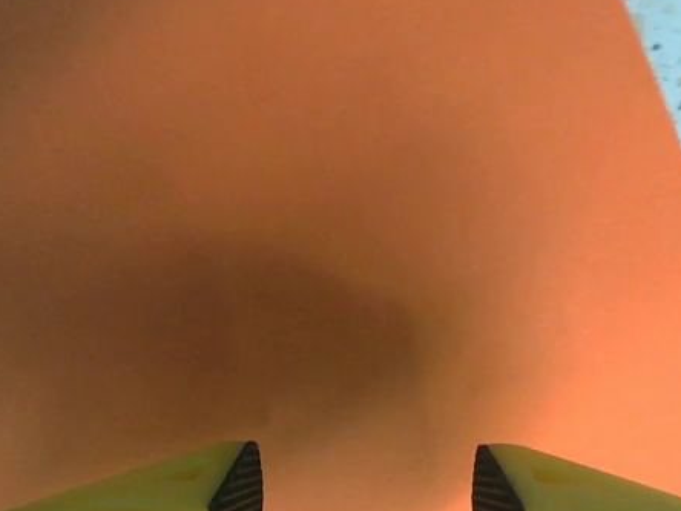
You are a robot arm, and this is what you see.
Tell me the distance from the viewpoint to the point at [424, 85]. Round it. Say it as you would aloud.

four inches

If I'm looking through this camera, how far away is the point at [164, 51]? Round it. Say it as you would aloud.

four inches

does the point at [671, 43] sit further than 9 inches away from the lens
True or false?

false

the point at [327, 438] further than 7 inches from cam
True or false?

false

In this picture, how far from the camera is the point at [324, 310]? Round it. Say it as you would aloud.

four inches

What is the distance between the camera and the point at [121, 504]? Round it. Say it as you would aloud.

three inches

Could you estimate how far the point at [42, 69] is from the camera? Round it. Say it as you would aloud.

four inches

